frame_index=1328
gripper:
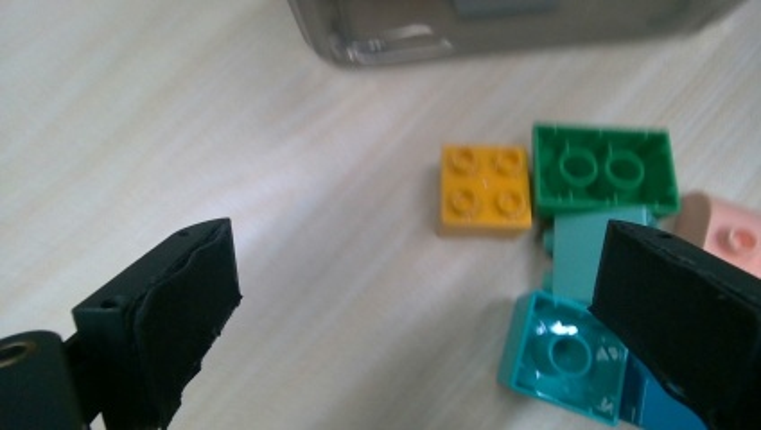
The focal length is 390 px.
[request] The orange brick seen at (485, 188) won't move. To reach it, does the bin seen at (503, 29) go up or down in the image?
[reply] down
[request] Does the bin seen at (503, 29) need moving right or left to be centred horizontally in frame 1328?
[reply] left
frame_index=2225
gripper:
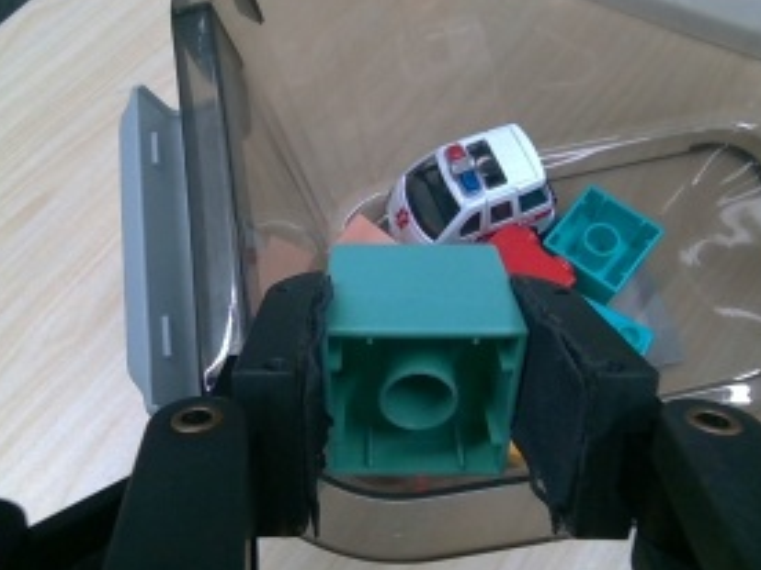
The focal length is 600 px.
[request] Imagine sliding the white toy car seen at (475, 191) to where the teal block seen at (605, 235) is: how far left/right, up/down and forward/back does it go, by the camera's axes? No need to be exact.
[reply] 5 centimeters right, then 1 centimeter down, then 1 centimeter forward
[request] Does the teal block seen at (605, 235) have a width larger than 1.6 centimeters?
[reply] yes
